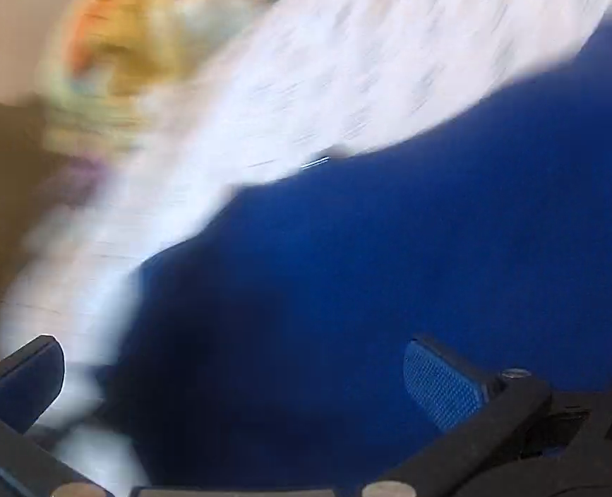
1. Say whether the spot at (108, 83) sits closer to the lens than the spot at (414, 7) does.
Nope
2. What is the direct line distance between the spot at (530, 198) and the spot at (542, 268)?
Taking depth into account, the spot at (530, 198) and the spot at (542, 268) are 1.5 in apart.
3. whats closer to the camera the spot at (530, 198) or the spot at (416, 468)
Weighing the spot at (530, 198) against the spot at (416, 468) for camera distance, the nearer is the spot at (416, 468).
